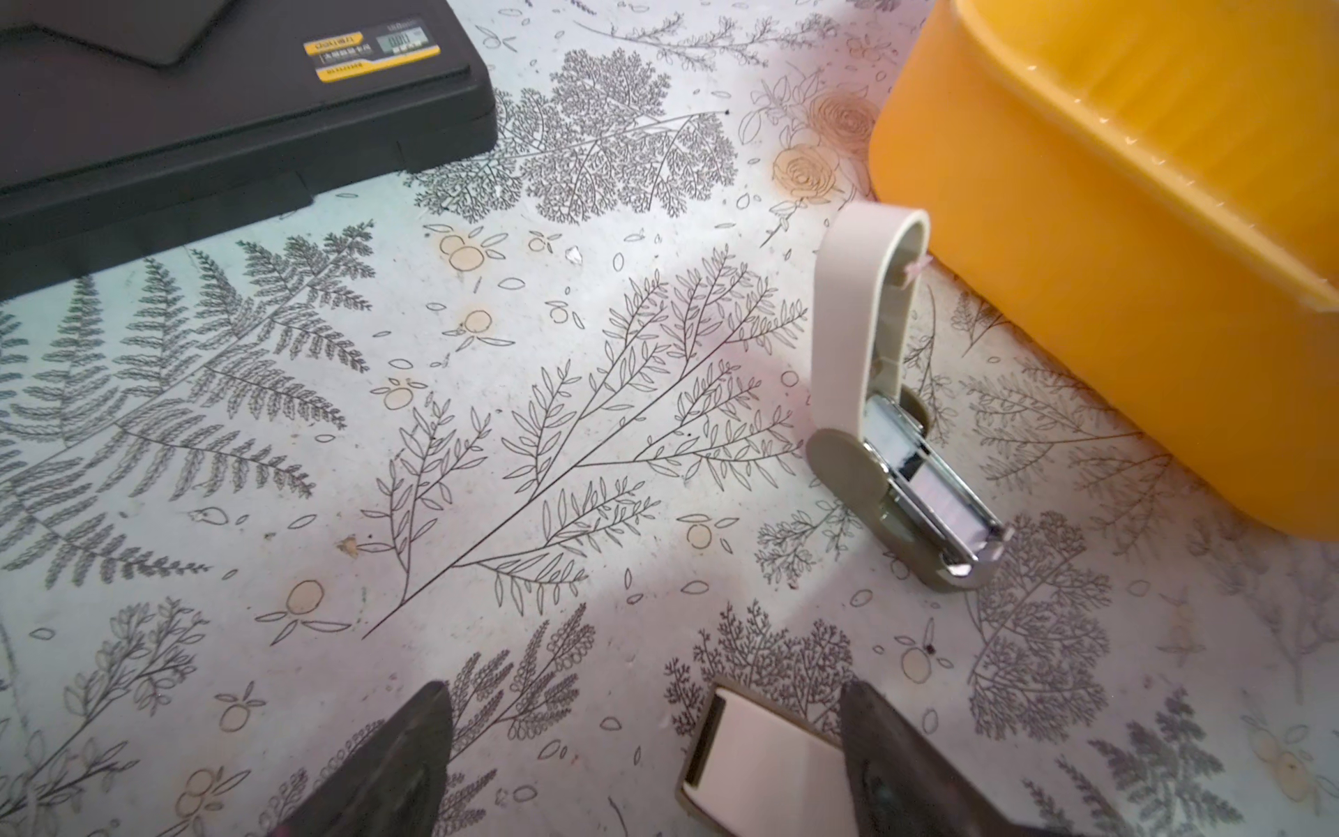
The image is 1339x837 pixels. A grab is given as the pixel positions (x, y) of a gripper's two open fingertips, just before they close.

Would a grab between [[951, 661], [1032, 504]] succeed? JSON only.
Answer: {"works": false, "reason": "slips"}

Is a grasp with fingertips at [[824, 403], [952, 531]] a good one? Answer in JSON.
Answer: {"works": false, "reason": "too_narrow"}

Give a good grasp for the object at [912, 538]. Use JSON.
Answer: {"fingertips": [[837, 522], [936, 377]]}

